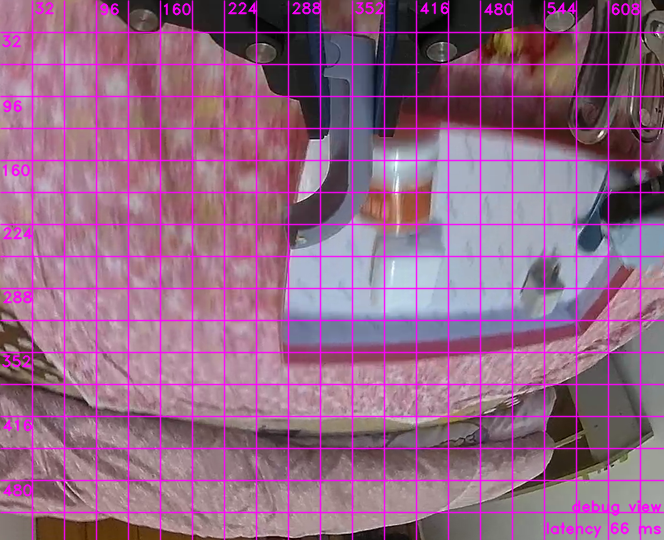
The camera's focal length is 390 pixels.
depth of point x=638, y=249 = 17 cm.
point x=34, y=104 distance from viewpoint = 13 cm.
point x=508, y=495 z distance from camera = 143 cm.
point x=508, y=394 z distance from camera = 57 cm.
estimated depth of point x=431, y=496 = 70 cm.
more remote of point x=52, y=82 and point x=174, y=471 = Point x=174, y=471.
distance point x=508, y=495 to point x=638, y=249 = 177 cm.
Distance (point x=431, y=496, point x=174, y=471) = 51 cm.
